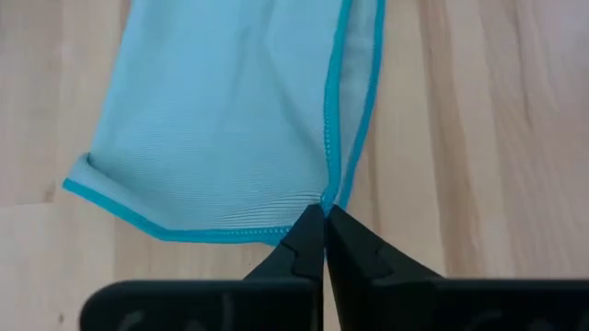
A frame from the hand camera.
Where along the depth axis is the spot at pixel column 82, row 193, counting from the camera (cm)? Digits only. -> 21.0
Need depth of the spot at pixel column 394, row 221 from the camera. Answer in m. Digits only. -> 0.211
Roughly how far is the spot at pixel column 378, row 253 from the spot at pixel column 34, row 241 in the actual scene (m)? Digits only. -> 0.262
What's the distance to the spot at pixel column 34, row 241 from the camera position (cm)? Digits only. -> 21.8
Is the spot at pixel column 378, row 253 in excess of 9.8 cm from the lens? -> Nope
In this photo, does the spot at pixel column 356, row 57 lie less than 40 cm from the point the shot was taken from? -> Yep
